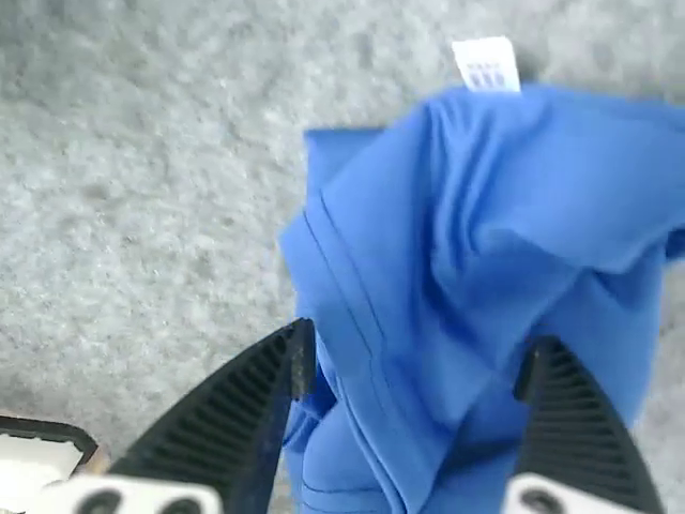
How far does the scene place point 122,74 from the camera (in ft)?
0.503

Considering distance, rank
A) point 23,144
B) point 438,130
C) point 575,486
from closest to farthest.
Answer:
1. point 575,486
2. point 438,130
3. point 23,144

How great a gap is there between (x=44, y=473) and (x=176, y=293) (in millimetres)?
117

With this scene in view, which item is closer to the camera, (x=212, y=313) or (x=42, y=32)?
(x=42, y=32)

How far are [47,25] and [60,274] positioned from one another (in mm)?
91

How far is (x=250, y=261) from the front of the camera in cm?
18.4

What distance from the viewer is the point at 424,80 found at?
152 millimetres

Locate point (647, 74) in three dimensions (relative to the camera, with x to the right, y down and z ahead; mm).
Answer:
(90, -56, 148)

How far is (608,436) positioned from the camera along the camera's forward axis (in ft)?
0.291

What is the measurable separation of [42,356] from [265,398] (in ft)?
0.527

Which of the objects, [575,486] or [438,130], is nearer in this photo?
[575,486]

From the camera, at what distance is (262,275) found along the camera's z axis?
186mm

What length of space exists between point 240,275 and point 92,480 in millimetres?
117

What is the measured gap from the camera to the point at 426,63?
0.490 ft

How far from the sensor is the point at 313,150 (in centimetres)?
15.9

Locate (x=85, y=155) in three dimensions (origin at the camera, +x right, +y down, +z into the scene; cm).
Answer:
(-9.2, -3.5, 16.7)

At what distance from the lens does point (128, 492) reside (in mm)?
72

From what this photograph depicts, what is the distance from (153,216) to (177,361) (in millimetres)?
67

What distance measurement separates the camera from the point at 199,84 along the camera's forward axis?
0.505 feet

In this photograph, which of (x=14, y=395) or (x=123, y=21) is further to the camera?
(x=14, y=395)

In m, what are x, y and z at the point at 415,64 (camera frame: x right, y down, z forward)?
(0.019, -0.060, 0.150)

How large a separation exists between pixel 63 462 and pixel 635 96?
278mm

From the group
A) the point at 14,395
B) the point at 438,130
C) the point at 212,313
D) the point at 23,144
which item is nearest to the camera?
the point at 438,130
